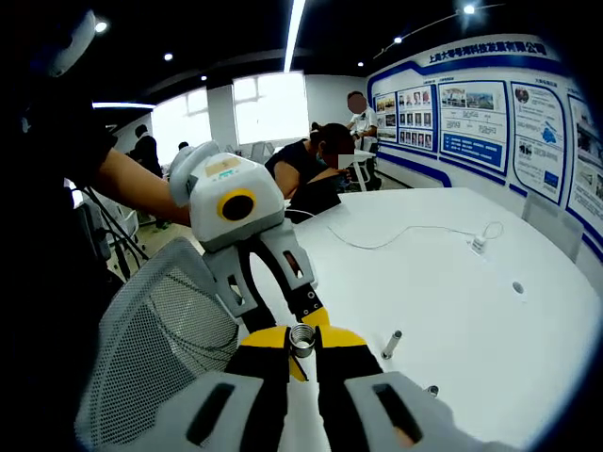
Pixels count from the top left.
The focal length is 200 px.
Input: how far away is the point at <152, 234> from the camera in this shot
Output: Roughly 250.4 centimetres
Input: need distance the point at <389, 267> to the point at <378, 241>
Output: Roughly 10.6 centimetres
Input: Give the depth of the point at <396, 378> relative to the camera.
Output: Roughly 4.9 centimetres
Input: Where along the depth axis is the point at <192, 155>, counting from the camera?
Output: Roughly 12.5 centimetres
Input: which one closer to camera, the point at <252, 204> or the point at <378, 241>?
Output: The point at <252, 204>
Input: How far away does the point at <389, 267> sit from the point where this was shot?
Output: Roughly 38.8 centimetres
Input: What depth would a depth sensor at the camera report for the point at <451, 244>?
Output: Roughly 43.0 centimetres
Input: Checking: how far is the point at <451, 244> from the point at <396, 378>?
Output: Roughly 52.9 centimetres
